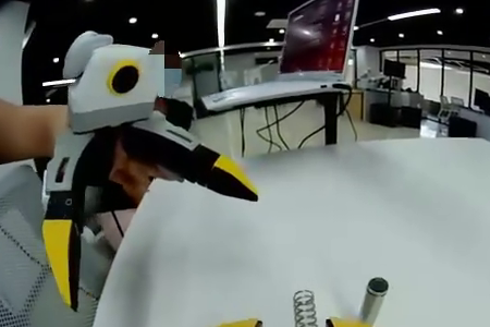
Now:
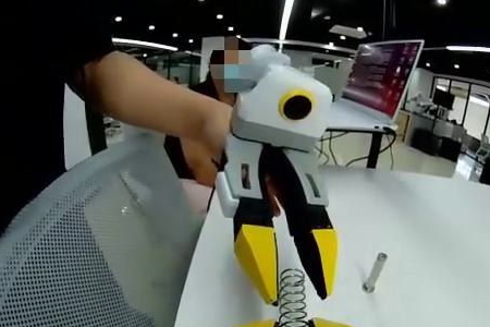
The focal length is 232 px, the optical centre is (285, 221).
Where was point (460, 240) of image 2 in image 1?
[468, 205]
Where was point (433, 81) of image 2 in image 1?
[381, 55]
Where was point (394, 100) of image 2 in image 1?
[340, 52]
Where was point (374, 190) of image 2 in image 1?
[338, 166]
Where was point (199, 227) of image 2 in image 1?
[108, 272]
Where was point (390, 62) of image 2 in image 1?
[326, 14]
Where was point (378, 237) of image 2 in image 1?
[359, 230]
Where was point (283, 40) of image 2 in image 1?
[223, 47]
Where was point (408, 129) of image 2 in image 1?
[365, 106]
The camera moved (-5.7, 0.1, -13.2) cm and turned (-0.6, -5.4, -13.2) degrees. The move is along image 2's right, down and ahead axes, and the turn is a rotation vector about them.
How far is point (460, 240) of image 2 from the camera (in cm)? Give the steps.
Match in image 1: (468, 205)
Lens distortion: too large to triangulate
Depth ≈ 37.9 cm
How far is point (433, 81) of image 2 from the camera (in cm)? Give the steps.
Match in image 1: (381, 55)
Lens distortion: too large to triangulate
Depth ≈ 440.6 cm
